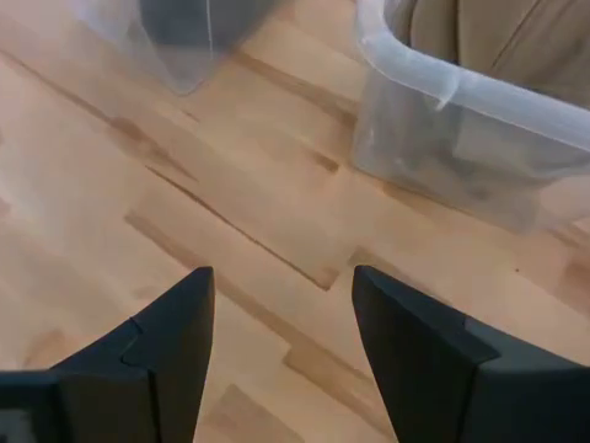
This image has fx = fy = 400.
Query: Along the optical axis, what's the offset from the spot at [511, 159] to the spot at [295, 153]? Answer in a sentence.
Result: Depth-wise, the spot at [295, 153] exceeds the spot at [511, 159] by 9.6 centimetres.
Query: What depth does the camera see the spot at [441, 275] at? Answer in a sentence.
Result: The spot at [441, 275] has a depth from the camera of 30.3 centimetres.
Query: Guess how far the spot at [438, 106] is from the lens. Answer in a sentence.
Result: The z-distance from the camera to the spot at [438, 106] is 19.0 centimetres.
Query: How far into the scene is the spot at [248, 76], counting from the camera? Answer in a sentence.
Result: From the lens, the spot at [248, 76] is about 34.1 centimetres away.
